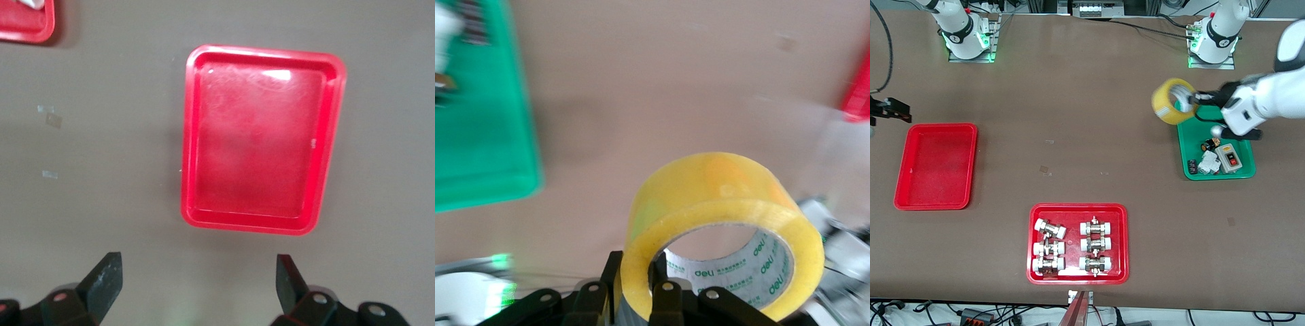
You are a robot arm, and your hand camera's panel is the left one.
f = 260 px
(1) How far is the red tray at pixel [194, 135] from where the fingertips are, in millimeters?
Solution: 345 millimeters
